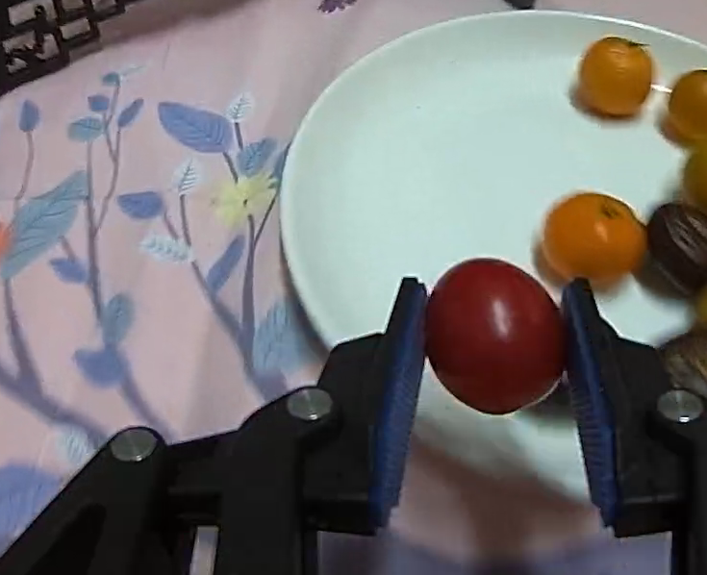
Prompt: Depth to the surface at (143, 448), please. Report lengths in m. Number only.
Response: 0.083

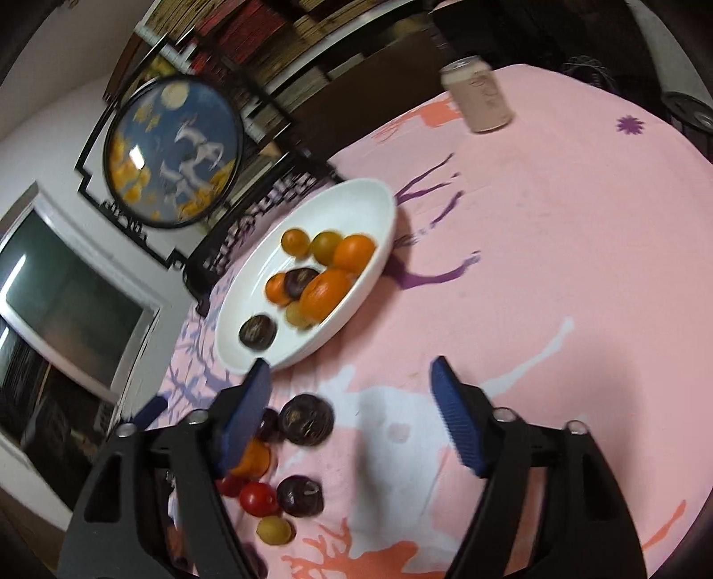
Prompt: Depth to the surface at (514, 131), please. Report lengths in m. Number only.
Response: 0.231

